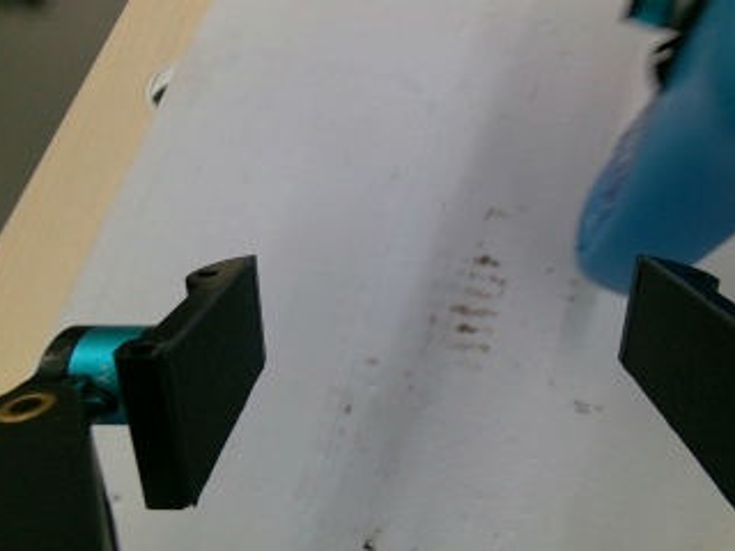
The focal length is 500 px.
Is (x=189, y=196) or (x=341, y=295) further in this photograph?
(x=189, y=196)

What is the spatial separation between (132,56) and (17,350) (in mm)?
243

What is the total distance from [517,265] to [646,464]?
13.3 cm

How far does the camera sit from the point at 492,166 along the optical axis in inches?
12.97

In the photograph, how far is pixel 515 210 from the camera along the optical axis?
0.318 m

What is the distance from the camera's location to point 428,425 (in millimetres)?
287

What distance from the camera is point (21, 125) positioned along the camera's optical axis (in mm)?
1351

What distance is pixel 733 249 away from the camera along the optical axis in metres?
0.292

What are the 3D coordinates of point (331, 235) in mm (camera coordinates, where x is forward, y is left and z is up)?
(330, 23, 27)

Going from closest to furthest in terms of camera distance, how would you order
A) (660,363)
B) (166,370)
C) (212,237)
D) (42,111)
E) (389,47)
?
(166,370), (660,363), (212,237), (389,47), (42,111)

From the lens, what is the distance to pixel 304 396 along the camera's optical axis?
0.302 meters

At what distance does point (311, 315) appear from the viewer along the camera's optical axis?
31.6 cm

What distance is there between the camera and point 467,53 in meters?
0.359

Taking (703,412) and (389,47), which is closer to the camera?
(703,412)

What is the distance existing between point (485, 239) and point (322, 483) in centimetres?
17.6

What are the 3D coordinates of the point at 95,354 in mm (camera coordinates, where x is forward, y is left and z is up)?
(81, 43, -13)

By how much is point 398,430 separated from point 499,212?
0.151 meters
